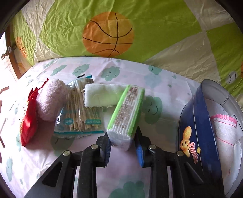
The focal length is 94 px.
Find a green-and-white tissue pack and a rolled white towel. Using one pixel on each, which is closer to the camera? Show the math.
Green-and-white tissue pack: pixel (126, 112), depth ≈ 9.0 cm
Rolled white towel: pixel (100, 96), depth ≈ 12.4 cm
Comparison: 9.0 < 12.4
Closer: green-and-white tissue pack
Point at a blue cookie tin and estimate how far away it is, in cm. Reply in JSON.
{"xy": [197, 134], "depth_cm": 7.8}
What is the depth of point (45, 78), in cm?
21.1
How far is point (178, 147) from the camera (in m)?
0.109
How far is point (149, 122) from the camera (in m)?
0.141
